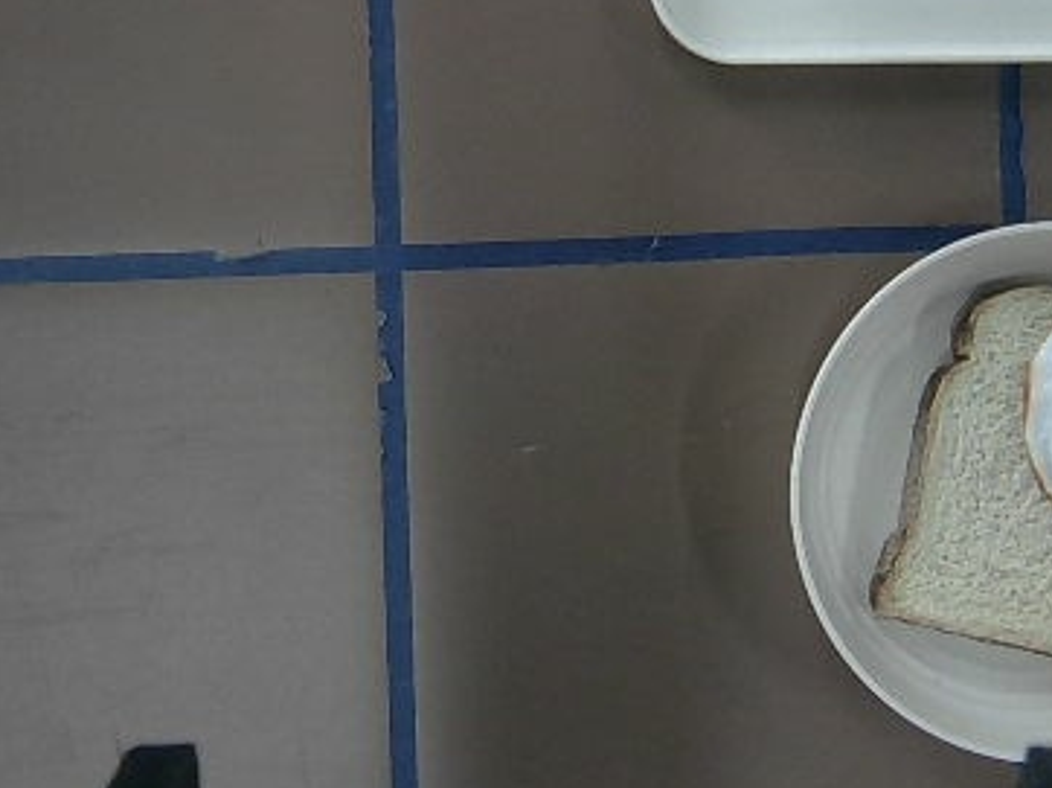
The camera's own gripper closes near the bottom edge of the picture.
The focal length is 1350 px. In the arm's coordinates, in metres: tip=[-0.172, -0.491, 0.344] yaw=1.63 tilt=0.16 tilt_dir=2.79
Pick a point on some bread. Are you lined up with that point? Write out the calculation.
Bread: pixel (983, 559)
Going straight down, the gripper lands at: (479, 482)
Gap right in the picture: about 0.184 m
Gap up in the picture: about -0.030 m
Picture right, in the arm's axes = (cos(yaw), sin(yaw)) = (cos(1.63), sin(1.63)) = (-0.059, 0.998)
Picture up, in the arm's axes = (-sin(yaw), cos(yaw)) = (-0.998, -0.059)
Move = gap right * picture right + gap up * picture up = 0.184 * (-0.059, 0.998) + (-0.030) * (-0.998, -0.059) = (0.019, 0.185) m
Goal = tip + move = (-0.172, -0.491) + (0.019, 0.185) = (-0.153, -0.306) m
Length of the move = sqrt(0.019^2 + 0.185^2) = 0.186 m
Lined up (within 0.02 m)? 0.186 >= 0.02, so no
